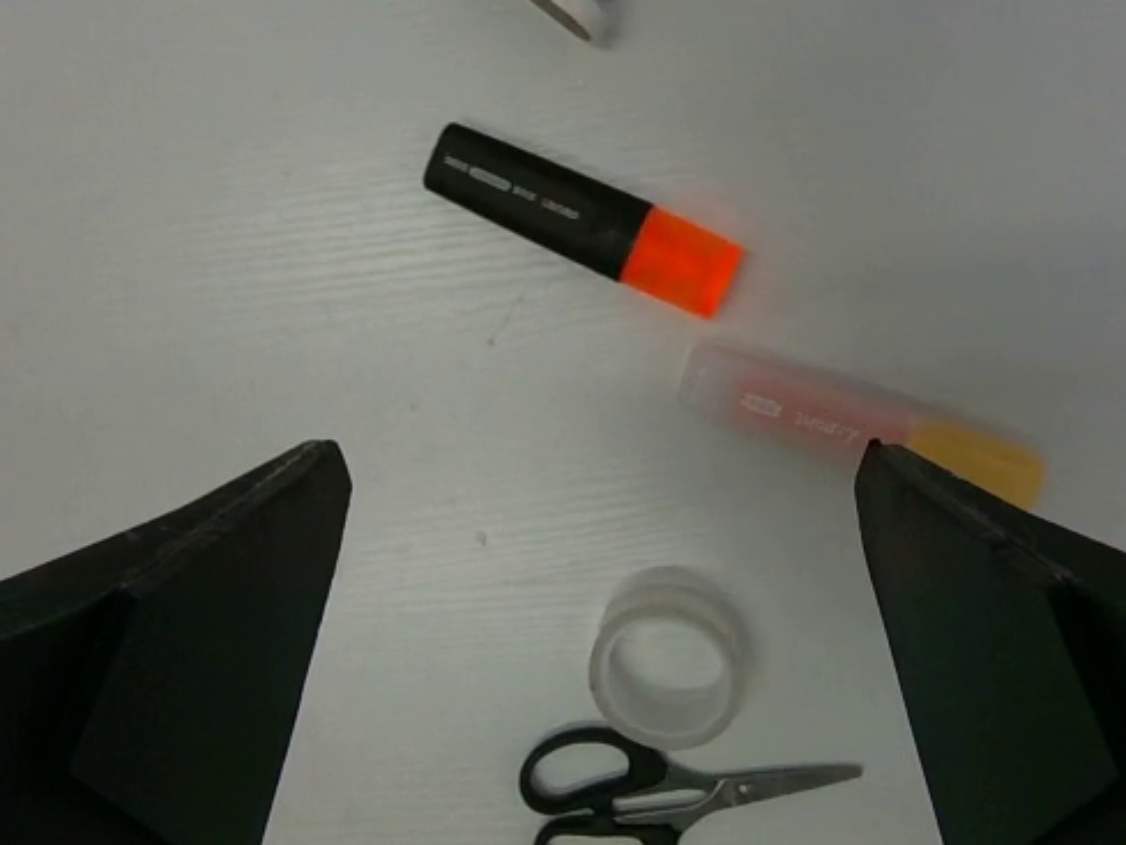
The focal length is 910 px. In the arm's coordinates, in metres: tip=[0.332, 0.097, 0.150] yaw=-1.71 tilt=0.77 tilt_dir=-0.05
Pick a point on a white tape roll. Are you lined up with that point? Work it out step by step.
White tape roll: pixel (666, 671)
Where the gripper would land if it went straight down: (644, 354)
Gap right in the picture ≈ 0.008 m
Gap up in the picture ≈ -0.109 m
Picture right, in the arm's axes = (cos(yaw), sin(yaw)) = (cos(-1.71), sin(-1.71)) = (-0.139, -0.990)
Picture up, in the arm's axes = (-sin(yaw), cos(yaw)) = (0.990, -0.139)
Move = gap right × picture right + gap up × picture up = 0.008 × (-0.139, -0.990) + (-0.109) × (0.990, -0.139) = (-0.109, 0.007) m
Target = tip + move = (0.332, 0.097) + (-0.109, 0.007) = (0.223, 0.104) m
Distance to move = √((-0.109)² + 0.007²) = 0.109 m
Lined up (within 0.02 m)? 0.109 ≥ 0.02, so no
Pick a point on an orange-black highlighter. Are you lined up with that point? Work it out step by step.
Orange-black highlighter: pixel (553, 206)
Where the gripper would land if it went straight down: (644, 354)
Gap right in the picture ≈ -0.028 m
Gap up in the picture ≈ 0.049 m
Picture right, in the arm's axes = (cos(yaw), sin(yaw)) = (cos(-1.71), sin(-1.71)) = (-0.139, -0.990)
Picture up, in the arm's axes = (-sin(yaw), cos(yaw)) = (0.990, -0.139)
Move = gap right × picture right + gap up × picture up = -0.028 × (-0.139, -0.990) + 0.049 × (0.990, -0.139) = (0.052, 0.021) m
Target = tip + move = (0.332, 0.097) + (0.052, 0.021) = (0.384, 0.118) m
Distance to move = √(0.052² + 0.021²) = 0.056 m
Lined up (within 0.02 m)? 0.056 ≥ 0.02, so no
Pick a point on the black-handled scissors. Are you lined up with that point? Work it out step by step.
Black-handled scissors: pixel (586, 811)
Where the gripper would land if it went straight down: (644, 354)
Gap right in the picture ≈ -0.020 m
Gap up in the picture ≈ -0.160 m
Picture right, in the arm's axes = (cos(yaw), sin(yaw)) = (cos(-1.71), sin(-1.71)) = (-0.139, -0.990)
Picture up, in the arm's axes = (-sin(yaw), cos(yaw)) = (0.990, -0.139)
Move = gap right × picture right + gap up × picture up = -0.020 × (-0.139, -0.990) + (-0.160) × (0.990, -0.139) = (-0.156, 0.042) m
Target = tip + move = (0.332, 0.097) + (-0.156, 0.042) = (0.176, 0.139) m
Distance to move = √((-0.156)² + 0.042²) = 0.162 m
Lined up (within 0.02 m)? 0.162 ≥ 0.02, so no
